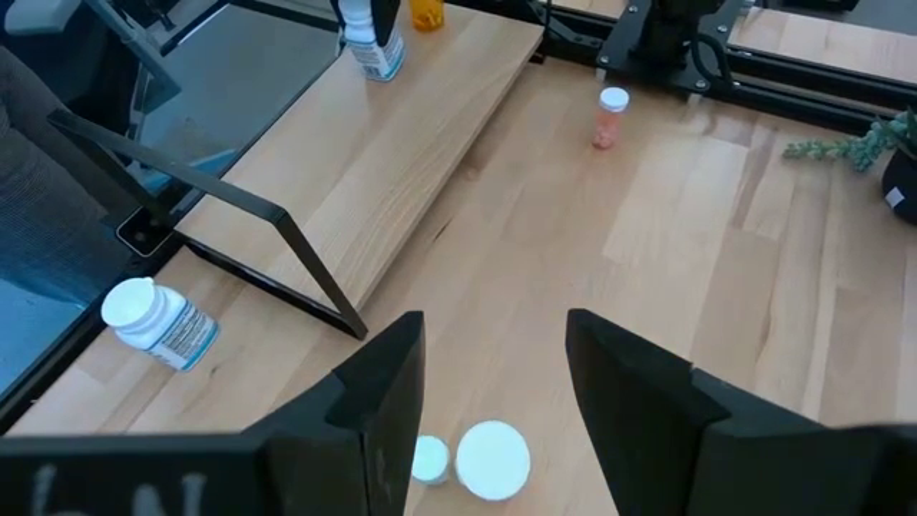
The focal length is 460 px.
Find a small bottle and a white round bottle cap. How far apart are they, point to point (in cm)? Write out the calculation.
Small bottle: at (154, 317), depth ≈ 34.3 cm
White round bottle cap: at (492, 453), depth ≈ 28.4 cm
Offset in the image plane ≈ 25.9 cm
Depth offset = 34.3 - 28.4 = 5.9 cm
Distance = sqrt(offset in the image plane^2 + depth offset^2) = sqrt(25.9^2 + 5.9^2) = 26.6 cm
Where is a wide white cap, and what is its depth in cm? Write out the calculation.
Pixel: (129, 300)
Opposite edges: (103, 303), (152, 303)
Size in pixels = 152 - 103 = 49 px
Physical size ≈ 3.6 cm
Distance = focal length * physical size / size in pixels = 460 * 3.6 / 49 = 33.8 cm
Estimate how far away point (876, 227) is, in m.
0.419
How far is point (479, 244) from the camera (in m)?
0.443
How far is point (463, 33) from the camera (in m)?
0.541
